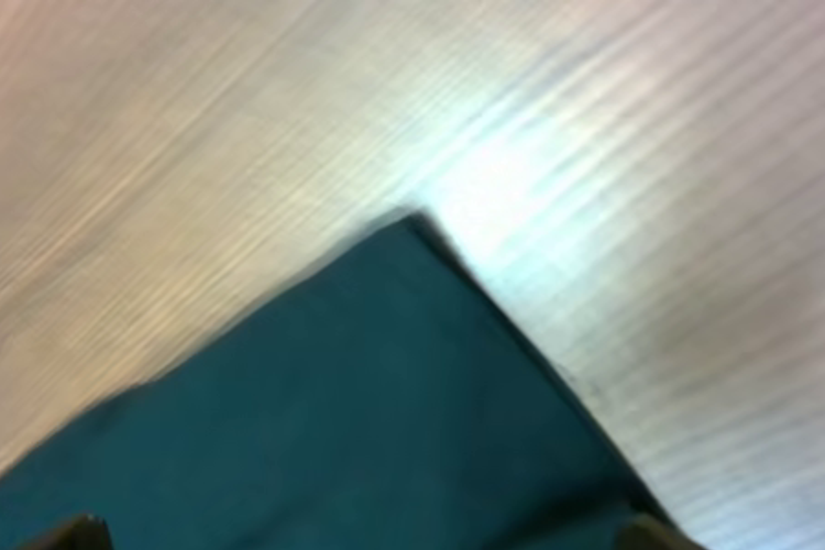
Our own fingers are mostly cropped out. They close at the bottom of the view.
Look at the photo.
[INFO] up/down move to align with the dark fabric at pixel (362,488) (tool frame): 111 mm down
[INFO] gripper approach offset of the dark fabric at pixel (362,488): 148 mm
